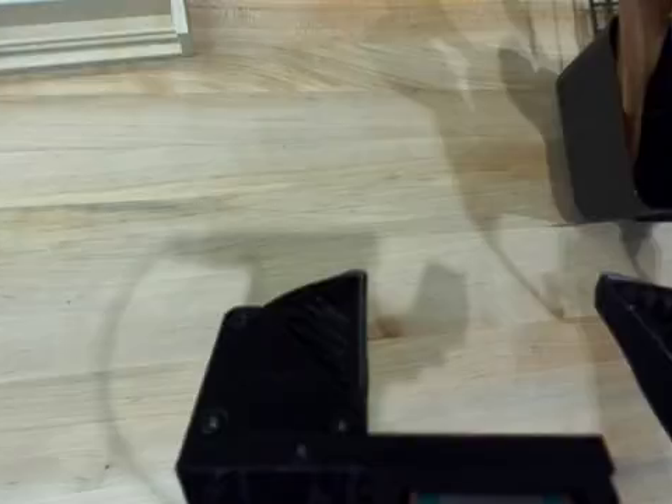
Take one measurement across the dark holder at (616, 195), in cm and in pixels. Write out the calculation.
Actual size ≈ 14.8 cm
Edges: (609, 29), (639, 217)
Size in pixels = √((639 − 609)² + (217 − 29)²) = 190 px
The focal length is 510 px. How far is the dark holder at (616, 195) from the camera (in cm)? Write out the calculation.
Depth = focal length × actual size / size in pixels = 510 × 14.8 / 190 = 39.7 cm
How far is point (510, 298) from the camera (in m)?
0.485
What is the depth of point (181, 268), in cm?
42.9
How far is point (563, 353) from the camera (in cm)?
49.1
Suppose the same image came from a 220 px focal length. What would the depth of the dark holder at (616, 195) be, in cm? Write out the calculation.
Depth = focal length × actual size / size in pixels = 220 × 14.8 / 190 = 17.1 cm
